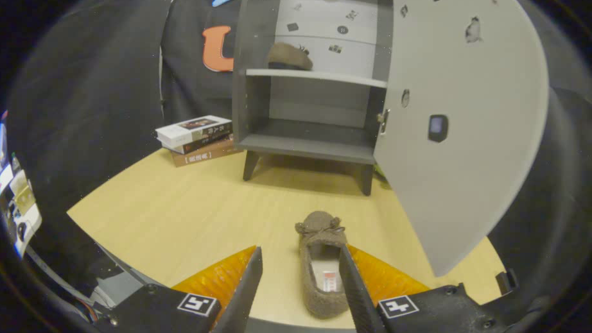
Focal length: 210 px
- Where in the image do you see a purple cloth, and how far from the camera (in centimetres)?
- No purple cloth in view, so I can't say.
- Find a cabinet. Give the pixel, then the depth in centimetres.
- [310, 143], 53.8 centimeters
